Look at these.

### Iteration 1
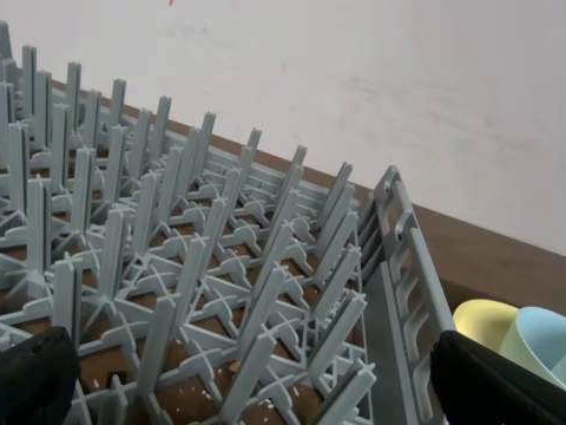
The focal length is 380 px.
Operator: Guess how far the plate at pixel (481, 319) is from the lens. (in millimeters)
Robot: 403
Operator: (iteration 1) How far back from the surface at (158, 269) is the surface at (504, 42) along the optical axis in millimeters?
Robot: 207
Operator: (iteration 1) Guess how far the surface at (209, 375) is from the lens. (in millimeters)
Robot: 247

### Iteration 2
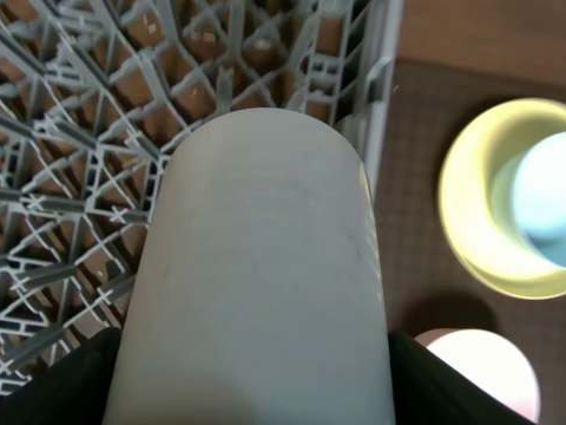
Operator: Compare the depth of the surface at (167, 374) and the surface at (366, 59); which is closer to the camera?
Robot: surface at (167, 374)

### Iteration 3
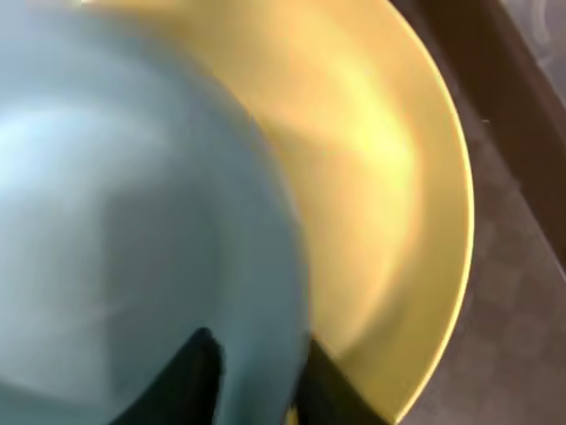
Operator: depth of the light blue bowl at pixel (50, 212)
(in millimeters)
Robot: 115
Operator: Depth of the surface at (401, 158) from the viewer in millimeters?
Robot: 119
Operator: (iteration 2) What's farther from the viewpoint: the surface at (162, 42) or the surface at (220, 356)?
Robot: surface at (162, 42)
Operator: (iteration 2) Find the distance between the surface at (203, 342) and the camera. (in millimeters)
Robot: 68

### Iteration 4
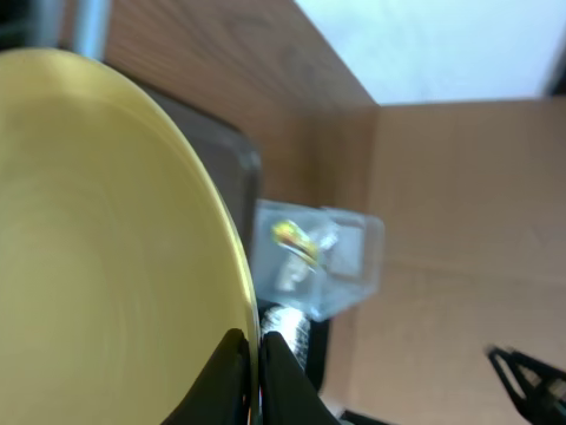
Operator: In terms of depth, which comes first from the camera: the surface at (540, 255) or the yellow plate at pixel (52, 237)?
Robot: yellow plate at pixel (52, 237)
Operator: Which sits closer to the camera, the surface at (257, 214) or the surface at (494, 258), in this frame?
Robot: surface at (257, 214)

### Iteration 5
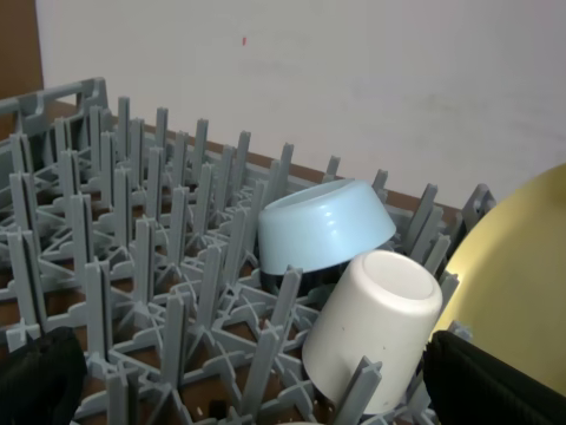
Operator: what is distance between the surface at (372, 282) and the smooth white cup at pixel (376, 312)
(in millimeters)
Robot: 17
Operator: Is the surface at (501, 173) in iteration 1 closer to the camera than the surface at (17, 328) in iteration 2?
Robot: No.
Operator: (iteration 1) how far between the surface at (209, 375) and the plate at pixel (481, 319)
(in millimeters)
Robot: 295
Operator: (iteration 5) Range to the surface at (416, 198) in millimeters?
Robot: 617
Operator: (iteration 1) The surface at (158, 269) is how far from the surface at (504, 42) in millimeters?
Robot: 522
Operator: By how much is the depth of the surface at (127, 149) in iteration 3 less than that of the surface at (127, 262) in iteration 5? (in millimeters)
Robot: 197
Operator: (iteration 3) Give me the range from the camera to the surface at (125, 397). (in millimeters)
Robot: 113
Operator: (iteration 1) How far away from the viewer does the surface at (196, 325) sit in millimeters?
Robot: 283
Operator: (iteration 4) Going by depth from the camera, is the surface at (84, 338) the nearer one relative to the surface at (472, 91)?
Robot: Yes.
